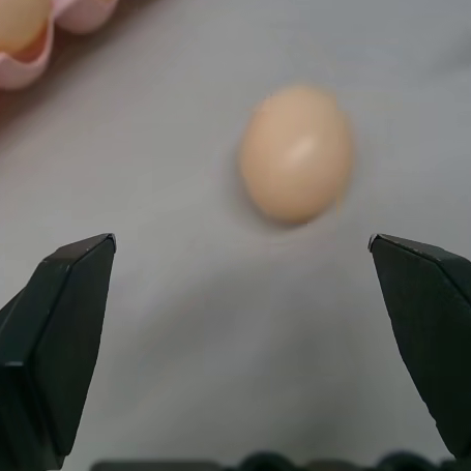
1. Determine whether the egg near <295, 153> is narrower than 95 millimeters. (Y/N)
Y
2. In this picture, how far from the camera is the egg near <295, 153> in millimetres? Number only.
135
